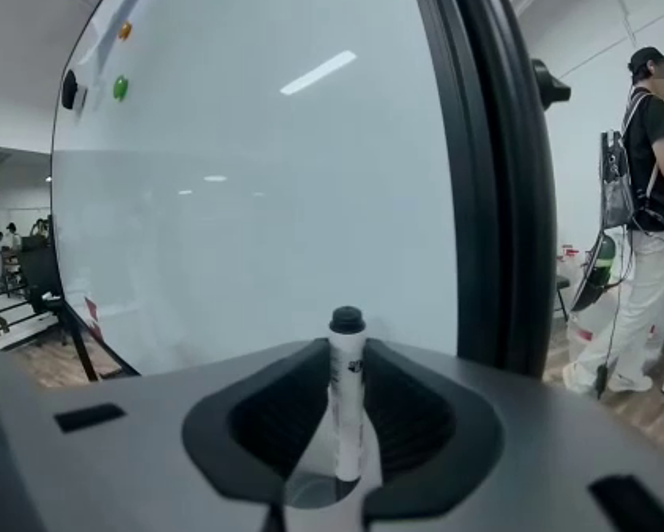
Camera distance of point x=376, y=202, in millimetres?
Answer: 104
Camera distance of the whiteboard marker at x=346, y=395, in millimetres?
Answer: 116
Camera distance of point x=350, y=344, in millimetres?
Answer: 108
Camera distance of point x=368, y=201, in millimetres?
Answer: 105
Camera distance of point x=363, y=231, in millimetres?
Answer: 109
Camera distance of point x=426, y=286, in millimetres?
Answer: 103
